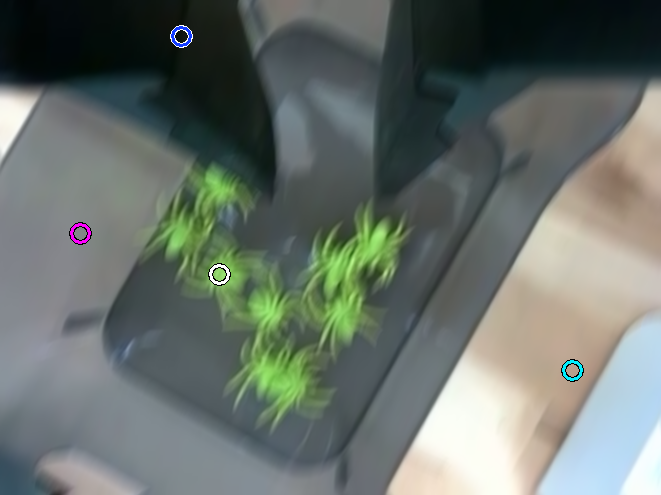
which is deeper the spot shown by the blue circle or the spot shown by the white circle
the spot shown by the white circle
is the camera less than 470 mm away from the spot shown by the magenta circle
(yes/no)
yes
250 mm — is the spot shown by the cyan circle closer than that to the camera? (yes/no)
yes
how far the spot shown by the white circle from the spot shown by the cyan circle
158 mm
